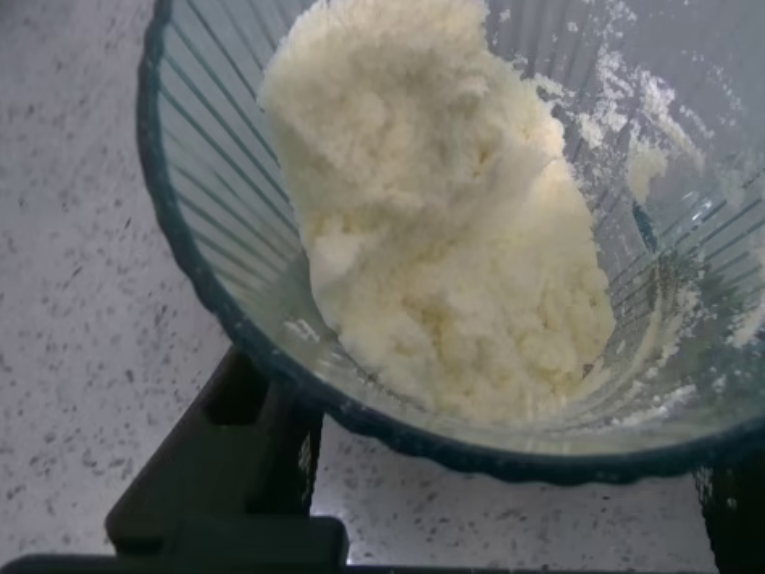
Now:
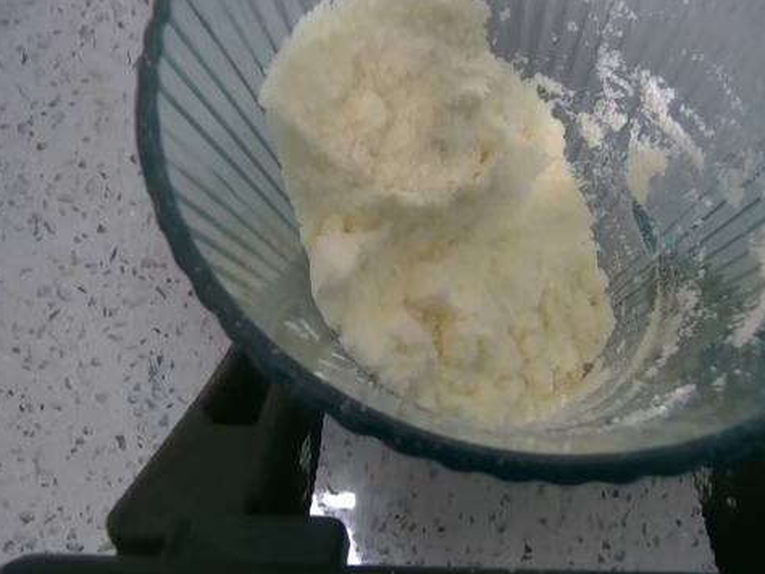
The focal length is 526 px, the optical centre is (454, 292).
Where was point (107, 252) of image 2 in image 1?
[122, 221]
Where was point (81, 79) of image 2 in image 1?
[105, 83]
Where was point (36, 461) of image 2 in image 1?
[59, 391]
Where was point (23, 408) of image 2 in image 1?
[49, 347]
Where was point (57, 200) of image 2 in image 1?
[82, 179]
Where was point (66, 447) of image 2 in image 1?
[85, 380]
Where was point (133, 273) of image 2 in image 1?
[143, 238]
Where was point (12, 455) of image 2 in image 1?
[39, 386]
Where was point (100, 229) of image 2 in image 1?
[118, 203]
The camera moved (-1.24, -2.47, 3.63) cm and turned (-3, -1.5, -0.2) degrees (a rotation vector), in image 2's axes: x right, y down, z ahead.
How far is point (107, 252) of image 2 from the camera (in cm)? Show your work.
Same point in image 1: (122, 221)
Lens distortion: small
Corrected for the turn = (122, 221) rotated by (3, 1.5, 0.2) degrees = (139, 193)
Disparity in y = 193 - 252 = -59 px
Pixels from centre = 193 - 292 = -99 px
Depth = (focal length × move down - pixels from centre × move ahead) / disparity = (526 × (-2.47) - (-99) × 3.63) / (-59) = (-1299.22 - (-359.37)) / (-59) = -939.85 / (-59) = 15.9 cm
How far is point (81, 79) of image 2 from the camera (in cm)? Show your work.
Same point in image 1: (105, 83)
Lens distortion: small
Corrected for the turn = (105, 83) rotated by (3, 1.5, 0.2) degrees = (118, 53)
Disparity in x = 118 - 81 = 37 px
Pixels from centre = 118 - 454 = -336 px
Depth = (focal length × move right - pixels from centre × move ahead) / disparity = (526 × (-1.24) - (-336) × 3.63) / 37 = (-652.24 - (-1219.68)) / 37 = 567.44 / 37 = 15.3 cm
